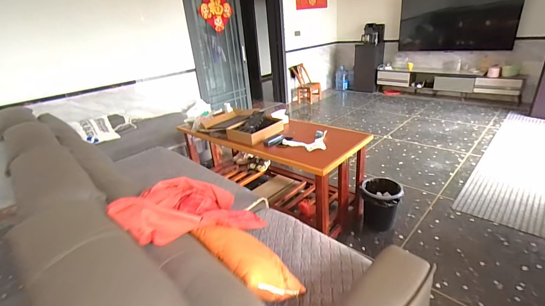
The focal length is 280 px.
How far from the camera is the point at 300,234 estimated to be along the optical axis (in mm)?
1320

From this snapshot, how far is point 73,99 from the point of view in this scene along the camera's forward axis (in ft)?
7.918

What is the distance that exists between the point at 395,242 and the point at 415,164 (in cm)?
94.6

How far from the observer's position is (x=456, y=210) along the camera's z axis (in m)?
1.937

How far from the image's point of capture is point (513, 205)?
1.936 m

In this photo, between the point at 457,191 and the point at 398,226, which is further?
the point at 457,191

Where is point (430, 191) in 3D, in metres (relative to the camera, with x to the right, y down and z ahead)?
(1.194, 0.288, 2.154)

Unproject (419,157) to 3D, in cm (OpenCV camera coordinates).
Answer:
(132.5, 4.4, 256.4)

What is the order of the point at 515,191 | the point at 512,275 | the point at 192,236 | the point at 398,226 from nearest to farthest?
the point at 192,236 < the point at 512,275 < the point at 398,226 < the point at 515,191

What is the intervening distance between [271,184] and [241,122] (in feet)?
1.959

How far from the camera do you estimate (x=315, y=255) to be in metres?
1.201

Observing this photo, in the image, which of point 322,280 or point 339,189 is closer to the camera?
point 322,280

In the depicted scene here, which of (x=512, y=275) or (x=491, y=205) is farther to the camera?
(x=491, y=205)

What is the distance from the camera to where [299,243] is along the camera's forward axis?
127.1 cm

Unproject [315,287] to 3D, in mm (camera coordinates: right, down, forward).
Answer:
(163, 508, 1079)

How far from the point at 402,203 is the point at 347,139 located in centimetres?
73.2

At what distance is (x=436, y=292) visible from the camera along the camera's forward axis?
4.647ft

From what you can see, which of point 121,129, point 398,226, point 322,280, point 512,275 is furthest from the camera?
point 121,129

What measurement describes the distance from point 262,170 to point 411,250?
1205 mm

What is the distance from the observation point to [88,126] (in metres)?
2.348

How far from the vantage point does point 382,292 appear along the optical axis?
864mm

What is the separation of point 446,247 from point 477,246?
0.547ft

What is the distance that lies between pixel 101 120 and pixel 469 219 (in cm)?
291.0
